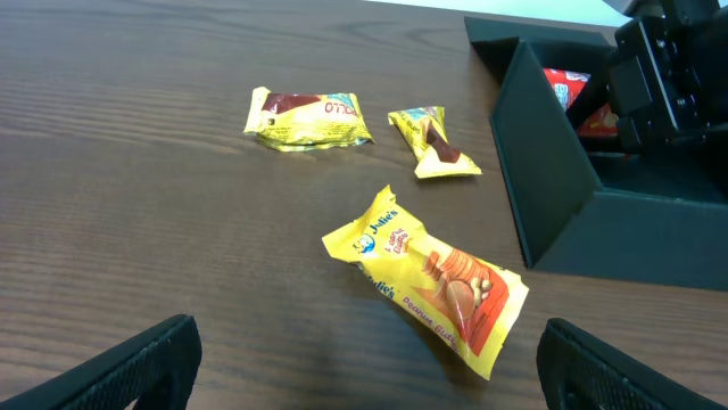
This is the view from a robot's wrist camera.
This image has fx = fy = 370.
[request] would 50 centimetres of forward travel leave the gripper short of the yellow Apollo cake packet located at 299,121
[reply] no
[request] how far sideways is the yellow Apollo cake packet located at 299,121 from the tool tip
(in cm) A rough figure will do. Don't use digits.
[reply] left: five centimetres
